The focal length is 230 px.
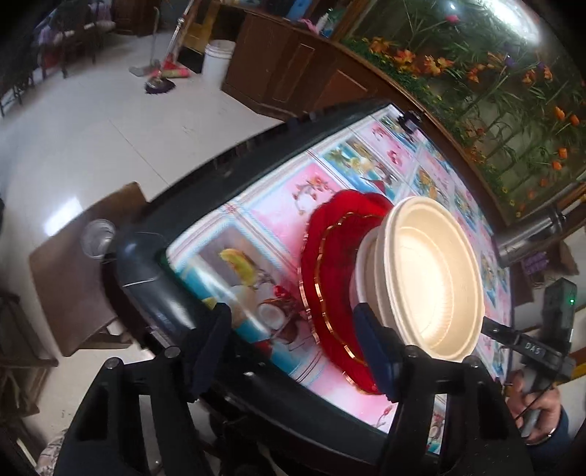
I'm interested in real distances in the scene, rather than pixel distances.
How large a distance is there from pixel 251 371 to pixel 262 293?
0.211ft

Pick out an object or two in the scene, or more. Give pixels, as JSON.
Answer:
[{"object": "steel flask", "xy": [530, 234]}, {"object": "wooden chair", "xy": [80, 275]}, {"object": "glass", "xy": [97, 238]}]

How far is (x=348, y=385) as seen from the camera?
0.581 ft

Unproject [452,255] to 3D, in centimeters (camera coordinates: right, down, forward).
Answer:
(17.1, 0.9, 19.8)

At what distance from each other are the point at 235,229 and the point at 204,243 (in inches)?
1.23

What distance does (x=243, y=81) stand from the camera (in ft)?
4.260

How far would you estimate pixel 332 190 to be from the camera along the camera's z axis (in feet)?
0.903

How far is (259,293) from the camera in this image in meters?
0.180

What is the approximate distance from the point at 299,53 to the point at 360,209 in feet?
4.670

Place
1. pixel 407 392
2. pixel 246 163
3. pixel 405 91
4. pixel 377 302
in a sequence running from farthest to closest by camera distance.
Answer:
pixel 405 91 > pixel 246 163 > pixel 377 302 > pixel 407 392

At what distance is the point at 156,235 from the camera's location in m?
0.162

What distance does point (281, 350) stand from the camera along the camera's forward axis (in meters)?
0.170

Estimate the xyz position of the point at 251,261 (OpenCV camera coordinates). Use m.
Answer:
(-0.035, 0.013, 0.189)

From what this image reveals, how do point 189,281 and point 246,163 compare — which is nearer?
point 189,281

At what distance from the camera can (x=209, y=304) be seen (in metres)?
0.163

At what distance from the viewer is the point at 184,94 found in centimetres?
126.3

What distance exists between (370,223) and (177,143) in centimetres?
126.3

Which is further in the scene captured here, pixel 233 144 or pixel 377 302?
pixel 233 144
